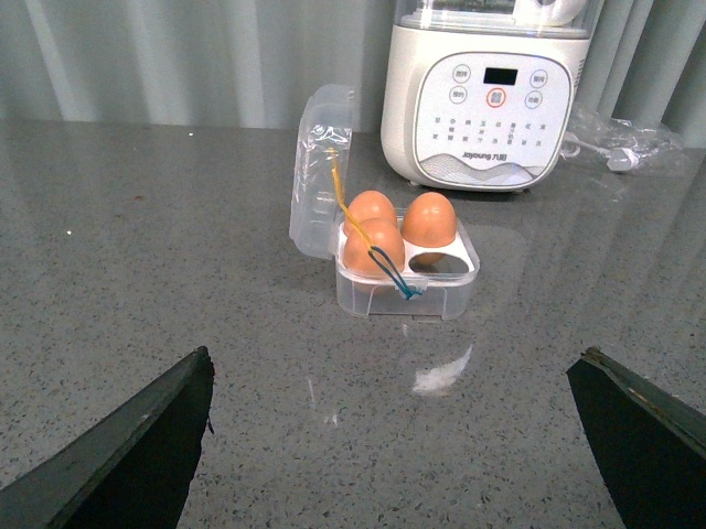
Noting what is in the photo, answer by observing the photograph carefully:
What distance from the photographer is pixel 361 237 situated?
0.29 m

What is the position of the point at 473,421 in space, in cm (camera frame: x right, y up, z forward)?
(6.6, -8.2, 23.8)

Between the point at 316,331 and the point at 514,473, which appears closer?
the point at 514,473

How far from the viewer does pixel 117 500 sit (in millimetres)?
66

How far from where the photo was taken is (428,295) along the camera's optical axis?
0.30 meters

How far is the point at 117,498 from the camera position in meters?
0.07

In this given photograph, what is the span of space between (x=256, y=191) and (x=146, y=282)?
195 millimetres

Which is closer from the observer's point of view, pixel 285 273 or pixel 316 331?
pixel 316 331

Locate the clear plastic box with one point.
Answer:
(408, 280)

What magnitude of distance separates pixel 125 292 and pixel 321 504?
217mm

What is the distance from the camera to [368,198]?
0.33 m

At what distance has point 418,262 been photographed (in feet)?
1.05

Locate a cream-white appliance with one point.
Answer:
[484,93]

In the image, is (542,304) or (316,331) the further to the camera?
(542,304)

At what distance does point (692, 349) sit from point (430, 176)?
0.903 feet

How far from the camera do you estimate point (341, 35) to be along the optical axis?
2.146ft

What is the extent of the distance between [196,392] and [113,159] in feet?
1.89

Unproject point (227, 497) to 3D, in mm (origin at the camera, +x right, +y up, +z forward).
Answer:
(-56, -102, 197)

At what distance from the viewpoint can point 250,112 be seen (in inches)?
28.01
